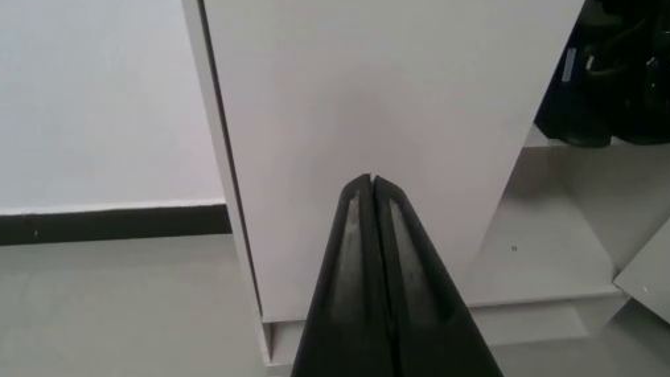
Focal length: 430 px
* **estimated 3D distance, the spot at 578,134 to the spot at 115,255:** 0.652 m.
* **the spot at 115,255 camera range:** 0.670 m.
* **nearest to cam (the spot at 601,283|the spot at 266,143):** The spot at 266,143.
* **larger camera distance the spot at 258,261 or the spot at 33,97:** The spot at 33,97.
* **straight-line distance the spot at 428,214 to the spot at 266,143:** 0.161 m.
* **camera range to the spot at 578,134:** 0.399 m.
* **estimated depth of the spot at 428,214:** 0.380 m.
